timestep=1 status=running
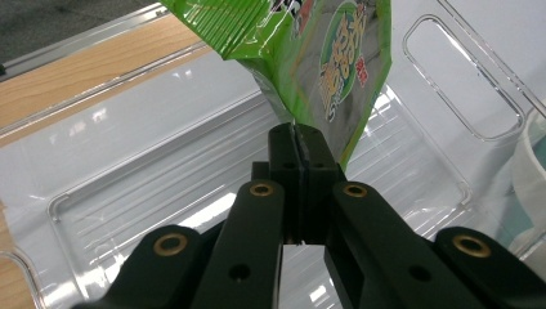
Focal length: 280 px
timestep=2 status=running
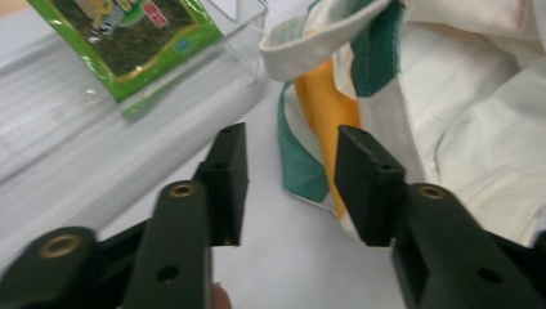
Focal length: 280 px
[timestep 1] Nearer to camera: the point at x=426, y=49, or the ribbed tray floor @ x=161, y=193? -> the ribbed tray floor @ x=161, y=193
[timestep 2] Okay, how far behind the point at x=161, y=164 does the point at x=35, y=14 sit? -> 0.042 m
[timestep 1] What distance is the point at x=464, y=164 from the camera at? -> 0.212 m
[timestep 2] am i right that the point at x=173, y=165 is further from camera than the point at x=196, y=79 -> no
